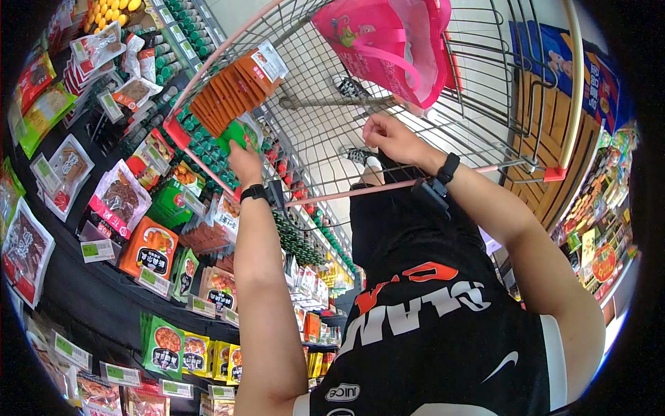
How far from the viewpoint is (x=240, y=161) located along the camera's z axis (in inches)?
18.97

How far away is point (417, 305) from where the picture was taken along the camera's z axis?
0.835 ft

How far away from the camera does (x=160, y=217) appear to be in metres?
0.61

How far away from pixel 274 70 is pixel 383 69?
28.7cm

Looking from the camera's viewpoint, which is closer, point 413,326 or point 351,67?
point 413,326

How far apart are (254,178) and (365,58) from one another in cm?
37.5

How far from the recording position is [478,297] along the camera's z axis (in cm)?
19.9

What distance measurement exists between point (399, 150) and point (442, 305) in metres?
0.25

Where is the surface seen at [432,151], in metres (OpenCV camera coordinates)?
(0.187, -0.079, 0.316)

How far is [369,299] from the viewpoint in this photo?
321mm

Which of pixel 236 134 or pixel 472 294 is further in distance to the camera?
pixel 236 134

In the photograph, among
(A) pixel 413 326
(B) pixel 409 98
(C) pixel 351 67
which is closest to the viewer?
(A) pixel 413 326

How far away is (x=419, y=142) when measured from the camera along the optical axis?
32.4cm

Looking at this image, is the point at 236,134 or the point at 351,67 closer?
the point at 351,67

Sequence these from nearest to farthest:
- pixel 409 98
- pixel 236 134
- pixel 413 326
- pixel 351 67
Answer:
pixel 413 326 → pixel 409 98 → pixel 351 67 → pixel 236 134

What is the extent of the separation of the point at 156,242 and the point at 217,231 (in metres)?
0.26

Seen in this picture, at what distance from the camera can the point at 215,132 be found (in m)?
0.51

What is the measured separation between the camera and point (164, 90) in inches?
21.59

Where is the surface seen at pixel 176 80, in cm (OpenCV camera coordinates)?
(-51.5, -42.2, 54.0)

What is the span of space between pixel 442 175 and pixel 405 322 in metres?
0.23

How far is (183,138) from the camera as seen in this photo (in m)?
0.40

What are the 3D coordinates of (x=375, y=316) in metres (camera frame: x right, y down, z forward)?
(0.079, 0.171, 0.270)

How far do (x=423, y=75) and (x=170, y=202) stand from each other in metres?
0.81
